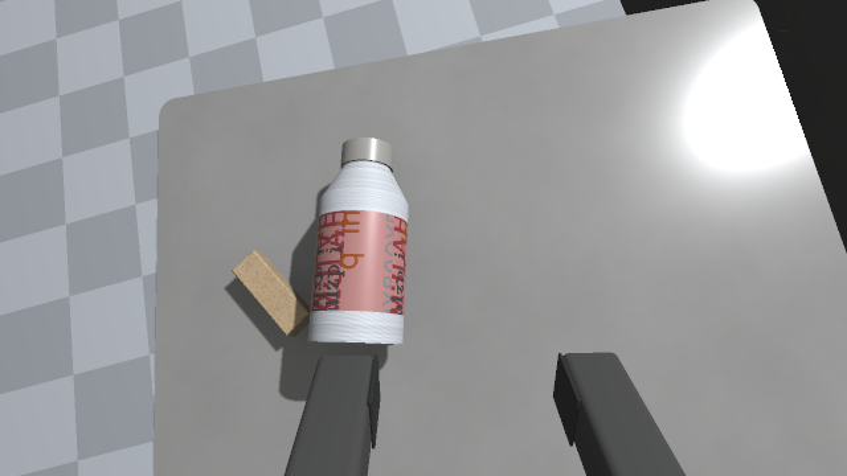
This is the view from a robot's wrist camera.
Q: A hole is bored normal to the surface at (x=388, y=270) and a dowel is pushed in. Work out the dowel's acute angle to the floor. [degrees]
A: 40 degrees.
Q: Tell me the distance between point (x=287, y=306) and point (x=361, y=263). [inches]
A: 2.5 inches.
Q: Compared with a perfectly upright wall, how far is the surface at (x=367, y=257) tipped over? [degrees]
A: 68 degrees.
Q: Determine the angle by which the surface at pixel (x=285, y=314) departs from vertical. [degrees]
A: 90 degrees.
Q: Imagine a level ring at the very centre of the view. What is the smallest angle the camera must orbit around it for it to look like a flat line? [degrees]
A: 75 degrees.
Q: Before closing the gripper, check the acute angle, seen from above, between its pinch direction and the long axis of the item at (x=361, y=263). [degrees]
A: 88 degrees.
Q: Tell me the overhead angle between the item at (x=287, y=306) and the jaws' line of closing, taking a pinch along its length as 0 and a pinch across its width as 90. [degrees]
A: 47 degrees.
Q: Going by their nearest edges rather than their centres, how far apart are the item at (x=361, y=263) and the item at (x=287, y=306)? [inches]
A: 0.3 inches.
